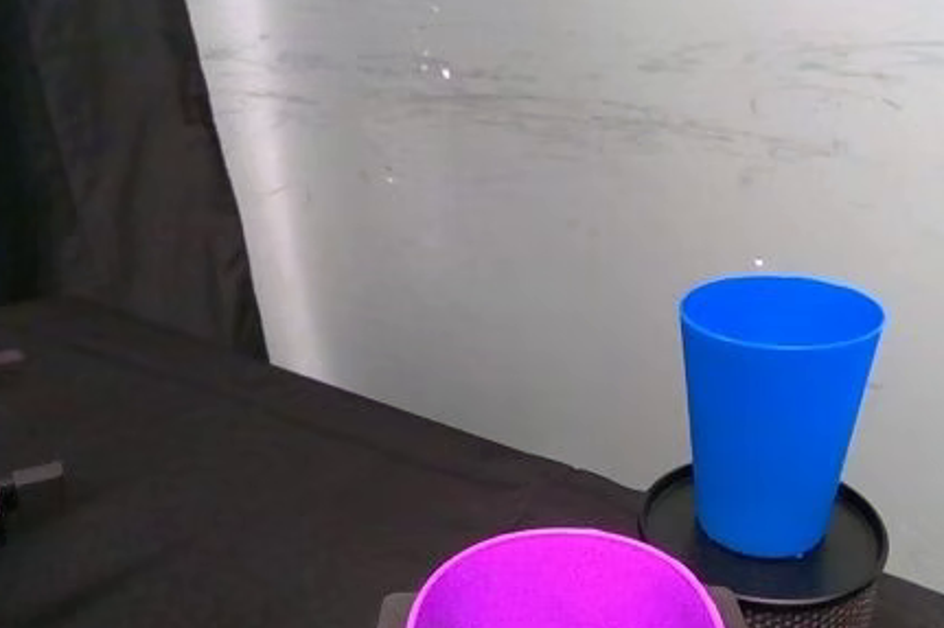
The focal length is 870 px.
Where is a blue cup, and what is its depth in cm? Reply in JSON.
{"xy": [767, 434], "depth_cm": 26.1}
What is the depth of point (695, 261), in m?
0.74
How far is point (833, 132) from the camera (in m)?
0.63
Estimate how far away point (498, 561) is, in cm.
15.9
